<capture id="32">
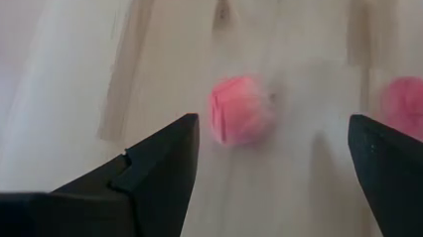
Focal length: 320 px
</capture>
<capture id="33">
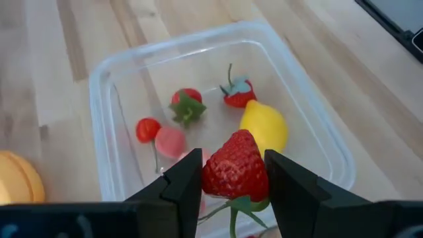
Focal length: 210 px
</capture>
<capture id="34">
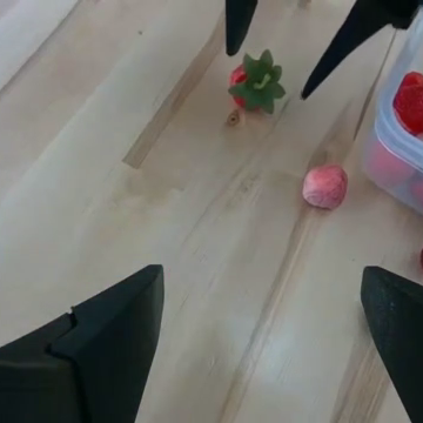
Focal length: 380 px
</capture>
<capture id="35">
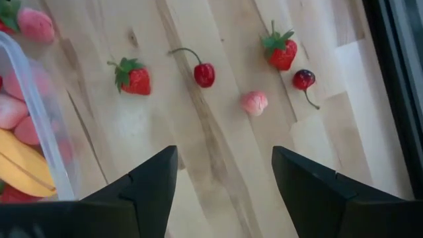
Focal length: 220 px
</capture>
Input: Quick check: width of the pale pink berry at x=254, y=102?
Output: 0.031m
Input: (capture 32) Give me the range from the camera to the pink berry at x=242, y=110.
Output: 0.121m
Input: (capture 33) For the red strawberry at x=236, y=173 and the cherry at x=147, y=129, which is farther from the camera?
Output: The cherry
